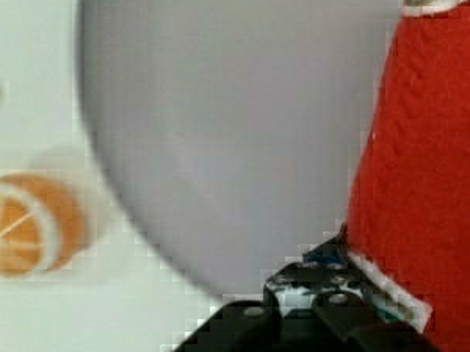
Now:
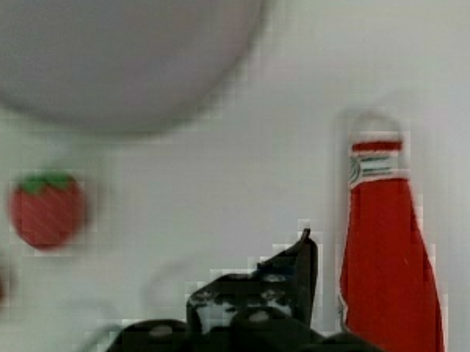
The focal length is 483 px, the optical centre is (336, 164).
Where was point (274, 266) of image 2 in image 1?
on the gripper
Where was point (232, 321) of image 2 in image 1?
on the gripper
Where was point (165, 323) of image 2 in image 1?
on the gripper
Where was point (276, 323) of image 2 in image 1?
on the gripper
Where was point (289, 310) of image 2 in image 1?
on the gripper
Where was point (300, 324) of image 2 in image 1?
on the gripper
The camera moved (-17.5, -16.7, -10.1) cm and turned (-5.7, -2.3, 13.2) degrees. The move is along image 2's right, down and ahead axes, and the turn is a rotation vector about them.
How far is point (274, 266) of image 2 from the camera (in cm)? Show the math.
Same point in image 1: it moves with the camera, so can't triangulate
Depth by eye ≈ 13.0 cm
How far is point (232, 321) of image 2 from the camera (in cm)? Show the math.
Same point in image 1: it moves with the camera, so can't triangulate
Depth by eye ≈ 10.4 cm
